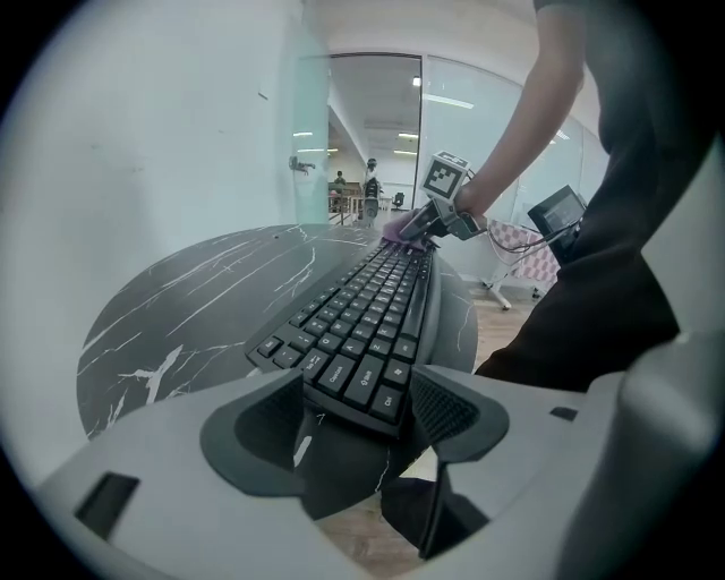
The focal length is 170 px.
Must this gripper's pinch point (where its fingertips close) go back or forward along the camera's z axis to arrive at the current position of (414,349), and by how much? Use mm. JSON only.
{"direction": "forward", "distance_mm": 21}

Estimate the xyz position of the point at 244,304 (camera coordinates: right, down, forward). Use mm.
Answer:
(-154, 20, 202)

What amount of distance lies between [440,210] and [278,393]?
0.332m

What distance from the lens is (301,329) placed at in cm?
14.2

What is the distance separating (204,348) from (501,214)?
211.8 centimetres

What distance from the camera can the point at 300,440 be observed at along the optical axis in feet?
0.277

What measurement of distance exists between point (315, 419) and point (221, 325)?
155mm

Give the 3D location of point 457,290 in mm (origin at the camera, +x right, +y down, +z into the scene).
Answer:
(151, 2, 247)

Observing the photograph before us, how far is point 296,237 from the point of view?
486mm

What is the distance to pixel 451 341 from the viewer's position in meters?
0.157

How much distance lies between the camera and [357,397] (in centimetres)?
9.6

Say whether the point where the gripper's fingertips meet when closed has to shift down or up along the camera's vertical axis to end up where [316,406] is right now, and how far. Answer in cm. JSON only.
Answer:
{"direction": "down", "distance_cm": 2.1}

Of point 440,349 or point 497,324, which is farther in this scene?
point 497,324

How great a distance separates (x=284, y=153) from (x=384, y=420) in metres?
1.267

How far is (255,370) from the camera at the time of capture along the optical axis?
4.91 inches

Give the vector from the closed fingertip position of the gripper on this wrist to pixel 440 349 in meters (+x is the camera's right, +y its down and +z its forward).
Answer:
(0.067, 0.004, 0.039)

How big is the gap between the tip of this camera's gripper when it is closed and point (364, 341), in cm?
2.9

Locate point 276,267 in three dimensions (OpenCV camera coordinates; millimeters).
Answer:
(-156, -40, 300)

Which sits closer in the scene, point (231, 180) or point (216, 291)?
point (216, 291)

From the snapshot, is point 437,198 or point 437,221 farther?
point 437,221

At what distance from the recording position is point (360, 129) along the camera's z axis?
2.566 meters

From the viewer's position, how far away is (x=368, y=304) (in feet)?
0.588

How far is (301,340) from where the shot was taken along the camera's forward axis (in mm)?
130

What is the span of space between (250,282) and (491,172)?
435mm

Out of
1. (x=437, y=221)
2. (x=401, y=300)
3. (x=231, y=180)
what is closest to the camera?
(x=401, y=300)

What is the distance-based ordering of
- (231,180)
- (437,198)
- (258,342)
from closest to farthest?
1. (258,342)
2. (437,198)
3. (231,180)

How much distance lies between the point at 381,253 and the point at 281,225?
528 millimetres
